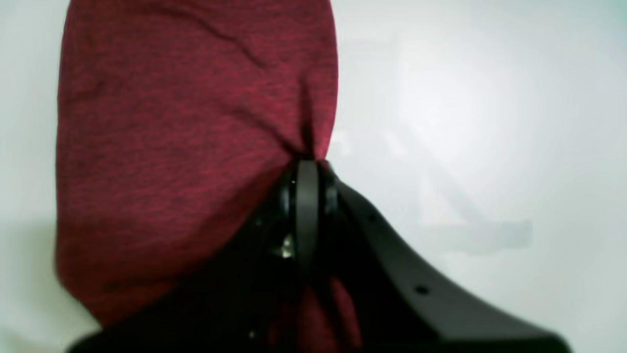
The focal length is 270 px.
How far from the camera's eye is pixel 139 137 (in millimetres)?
114

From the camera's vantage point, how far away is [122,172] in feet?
0.375

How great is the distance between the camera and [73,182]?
0.369 ft

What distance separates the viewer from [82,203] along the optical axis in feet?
0.369

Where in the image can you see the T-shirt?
(171, 123)

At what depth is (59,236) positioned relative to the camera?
0.112m

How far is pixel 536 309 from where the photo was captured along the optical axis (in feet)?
0.471
